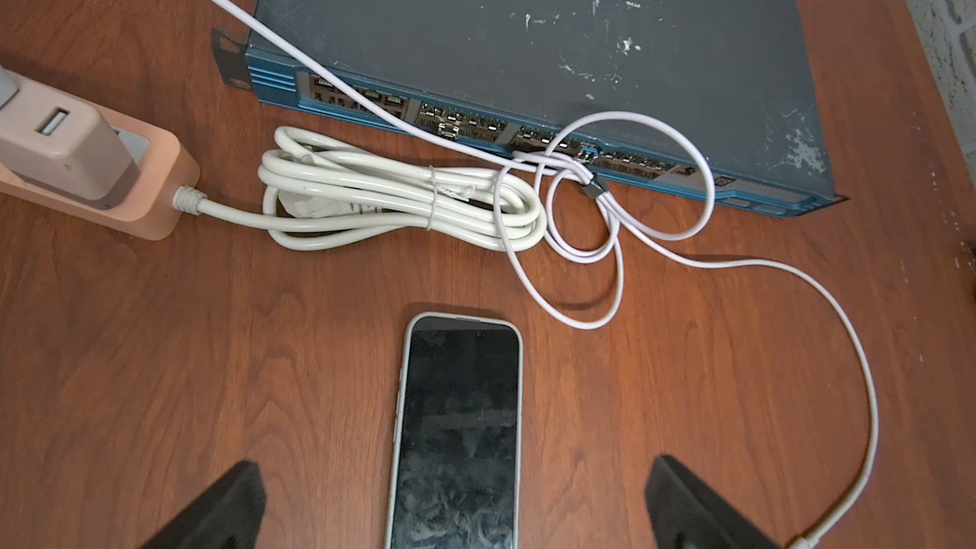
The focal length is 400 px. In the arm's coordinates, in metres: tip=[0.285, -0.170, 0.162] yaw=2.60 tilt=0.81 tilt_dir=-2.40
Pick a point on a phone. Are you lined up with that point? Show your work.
Phone: at (450, 540)
Going straight down, the gripper lands at: (384, 415)
Error right in the picture: about 0.036 m
Error up in the picture: about -0.059 m
Picture right, in the arm's axes = (cos(yaw), sin(yaw)) = (cos(2.60), sin(2.60)) = (-0.857, 0.516)
Picture up, in the arm's axes = (-sin(yaw), cos(yaw)) = (-0.516, -0.857)
Move = error right * picture right + error up * picture up = 0.036 * (-0.857, 0.516) + (-0.059) * (-0.516, -0.857) = (0.000, 0.069) m
New position = tip + move = (0.285, -0.170) + (0.000, 0.069) = (0.285, -0.101) m
Distance to move = sqrt(0.000^2 + 0.069^2) = 0.069 m
Lined up (within 0.02 m)? 0.069 >= 0.02, so no
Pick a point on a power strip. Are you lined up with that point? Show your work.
Power strip: at (170, 162)
Going straight down, the gripper lands at: (384, 415)
Error right in the picture: about -0.116 m
Error up in the picture: about 0.116 m
Picture right, in the arm's axes = (cos(yaw), sin(yaw)) = (cos(2.60), sin(2.60)) = (-0.857, 0.516)
Picture up, in the arm's axes = (-sin(yaw), cos(yaw)) = (-0.516, -0.857)
Move = error right * picture right + error up * picture up = -0.116 * (-0.857, 0.516) + 0.116 * (-0.516, -0.857) = (0.040, -0.159) m
New position = tip + move = (0.285, -0.170) + (0.040, -0.159) = (0.325, -0.329) m
Distance to move = sqrt(0.040^2 + (-0.159)^2) = 0.164 m
Lined up (within 0.02 m)? 0.164 >= 0.02, so no
